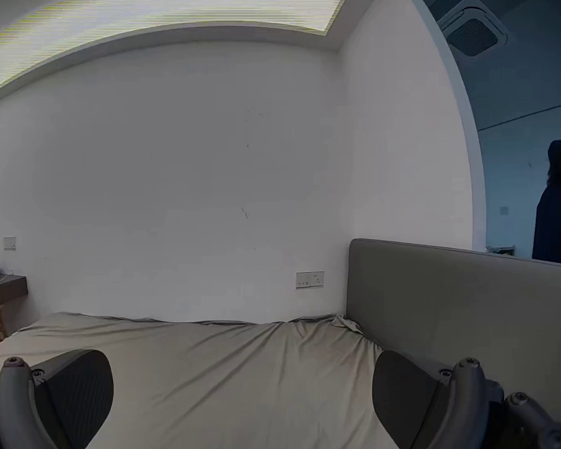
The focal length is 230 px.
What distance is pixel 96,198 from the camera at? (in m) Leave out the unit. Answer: 1.09
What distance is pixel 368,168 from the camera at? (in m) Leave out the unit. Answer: 1.28
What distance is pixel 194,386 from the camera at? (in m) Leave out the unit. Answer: 0.65
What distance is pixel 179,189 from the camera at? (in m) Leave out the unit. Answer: 1.21
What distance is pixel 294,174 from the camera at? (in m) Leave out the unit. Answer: 1.36
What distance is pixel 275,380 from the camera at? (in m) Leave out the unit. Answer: 0.74
